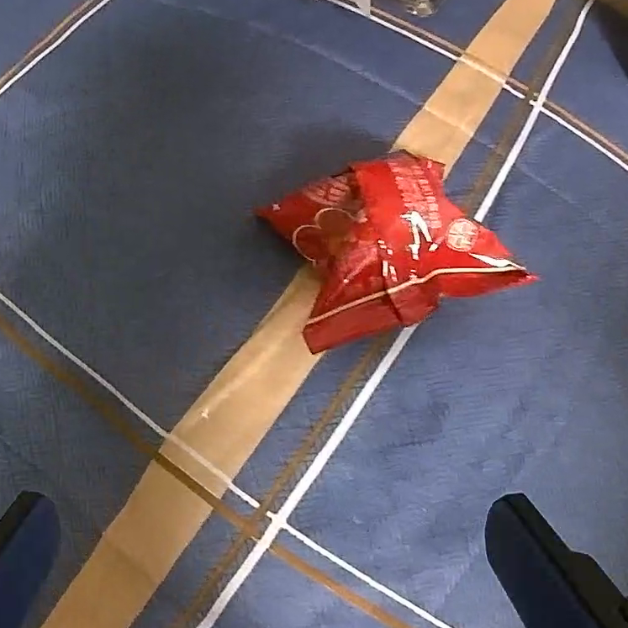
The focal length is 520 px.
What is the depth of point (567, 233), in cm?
18.9
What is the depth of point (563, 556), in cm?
7.8
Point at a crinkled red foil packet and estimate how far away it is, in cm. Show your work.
Location: (390, 245)
Opposite edges: (365, 162), (423, 319)
Size in the image = √((423 - 365)² + (319 - 162)²) = 167 px
Real size ≈ 4.8 cm
Depth = focal length × real size / size in the image = 520 × 4.8 / 167 = 14.9 cm
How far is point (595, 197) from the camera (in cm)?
19.4
